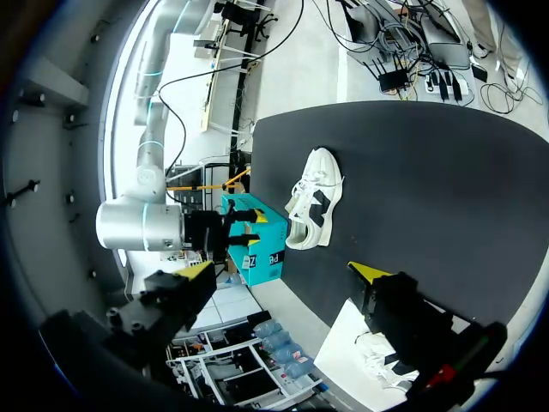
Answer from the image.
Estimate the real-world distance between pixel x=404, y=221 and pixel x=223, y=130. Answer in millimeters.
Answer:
approx. 3350 millimeters
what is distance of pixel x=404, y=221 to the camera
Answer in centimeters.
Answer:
approx. 31.5 centimeters
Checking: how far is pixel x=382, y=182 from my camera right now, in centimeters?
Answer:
approx. 35.7 centimeters
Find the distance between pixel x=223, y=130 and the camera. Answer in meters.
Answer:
approx. 3.087 meters
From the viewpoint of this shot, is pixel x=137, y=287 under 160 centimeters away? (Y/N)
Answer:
N
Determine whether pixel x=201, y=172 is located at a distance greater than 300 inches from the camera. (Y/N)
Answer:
N
